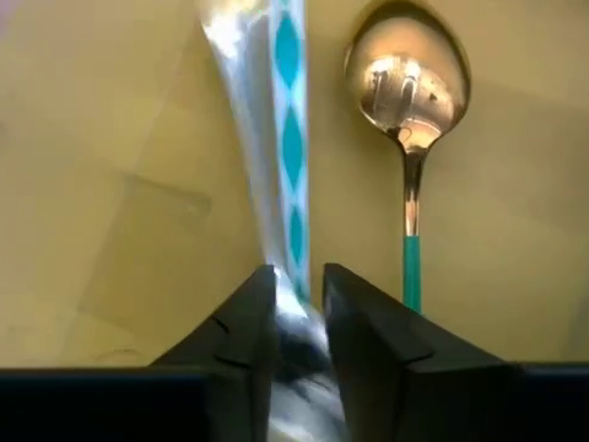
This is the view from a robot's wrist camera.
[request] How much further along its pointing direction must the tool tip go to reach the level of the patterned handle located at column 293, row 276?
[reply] Something like 0.026 meters.
